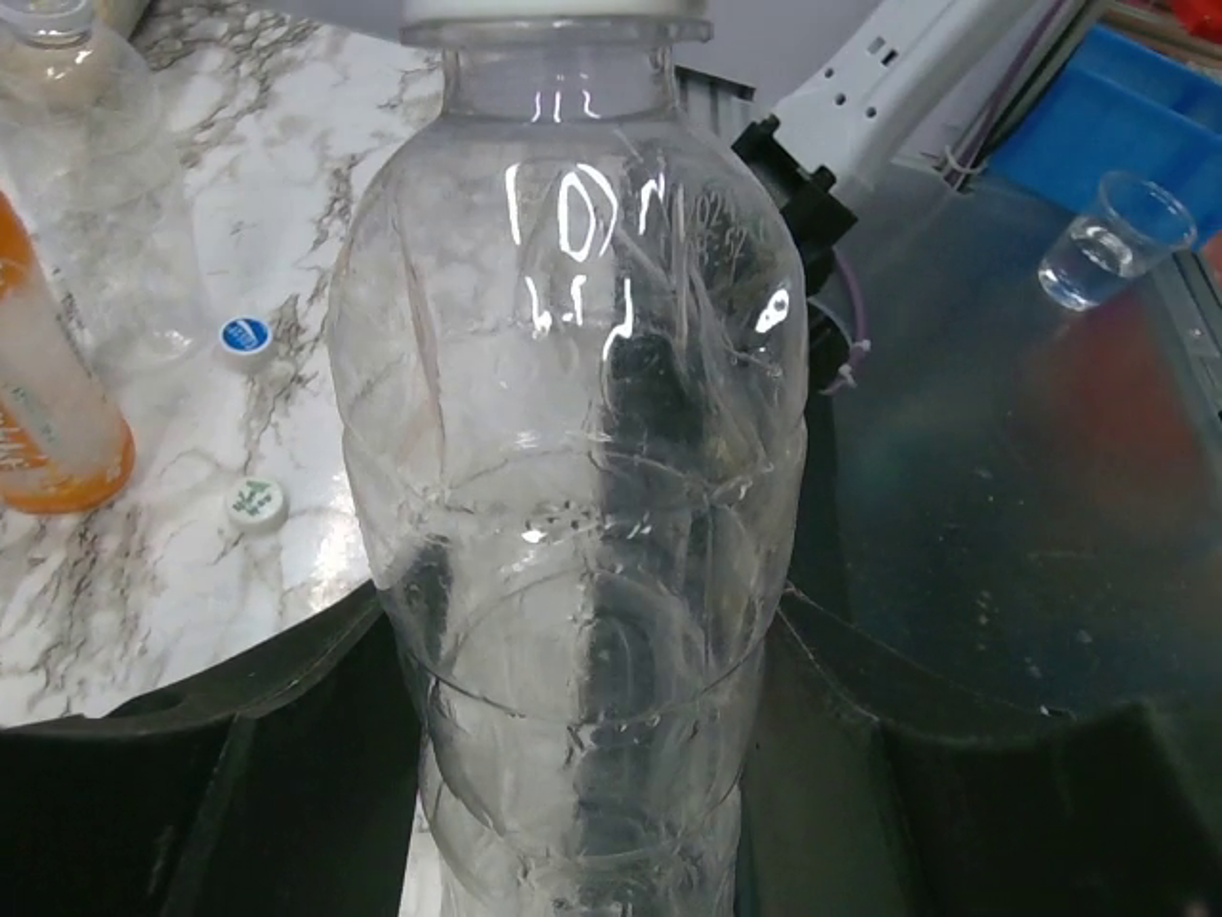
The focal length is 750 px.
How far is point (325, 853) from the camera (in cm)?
8.3
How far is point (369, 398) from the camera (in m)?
0.081
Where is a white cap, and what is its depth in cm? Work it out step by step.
Pixel: (256, 501)
Edges: (226, 505), (287, 505)
Size in pixels = 287 - 226 = 61 px
True size ~ 3.1 cm
Depth = focal length * true size / size in pixels = 750 * 3.1 / 61 = 38.1 cm
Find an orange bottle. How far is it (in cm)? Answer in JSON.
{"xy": [65, 438], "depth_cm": 32.5}
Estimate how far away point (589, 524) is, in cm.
7.2
